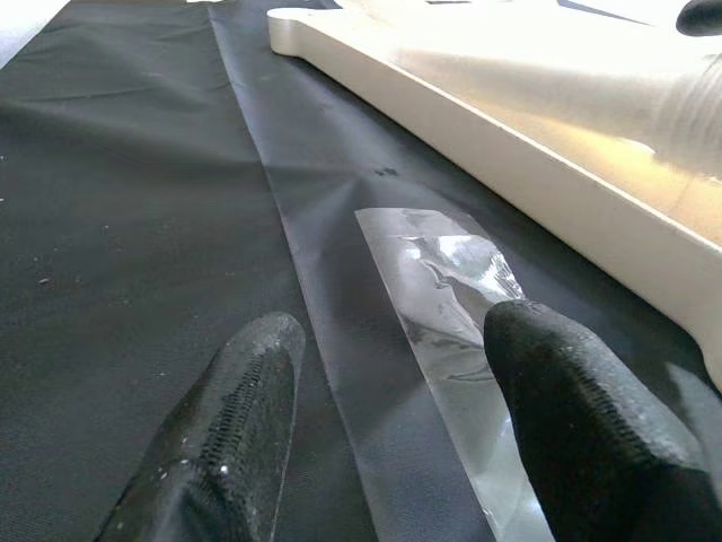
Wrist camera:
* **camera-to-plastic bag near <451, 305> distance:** 185 mm
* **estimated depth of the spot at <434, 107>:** 289 mm
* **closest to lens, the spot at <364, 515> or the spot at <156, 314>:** The spot at <364, 515>
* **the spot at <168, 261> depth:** 203 mm
